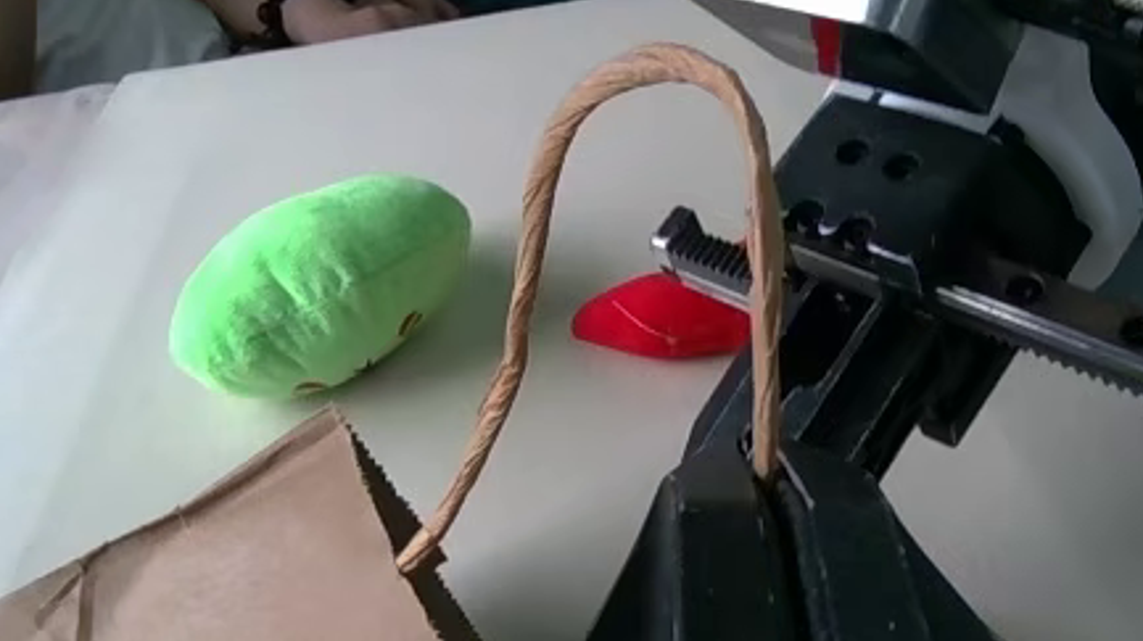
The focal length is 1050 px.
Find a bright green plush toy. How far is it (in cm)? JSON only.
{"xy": [315, 288], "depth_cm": 27.8}
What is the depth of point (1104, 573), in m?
0.224
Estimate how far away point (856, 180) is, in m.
0.168
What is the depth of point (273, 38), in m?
0.800
